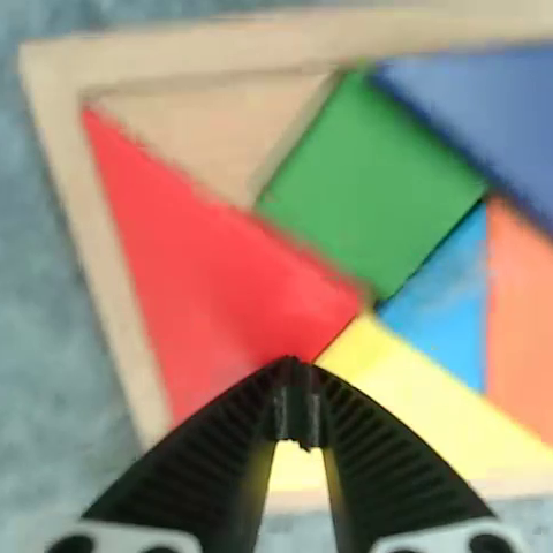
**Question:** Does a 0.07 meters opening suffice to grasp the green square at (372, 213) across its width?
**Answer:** yes

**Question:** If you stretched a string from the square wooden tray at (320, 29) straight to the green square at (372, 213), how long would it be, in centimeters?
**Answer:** 3.7 centimeters

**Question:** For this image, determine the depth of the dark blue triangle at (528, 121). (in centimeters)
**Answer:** 9.9 centimeters

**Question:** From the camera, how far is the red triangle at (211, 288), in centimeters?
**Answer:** 11.3 centimeters

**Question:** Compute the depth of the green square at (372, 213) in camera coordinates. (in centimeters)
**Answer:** 10.8 centimeters

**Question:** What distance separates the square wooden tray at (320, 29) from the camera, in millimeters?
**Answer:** 99 millimeters

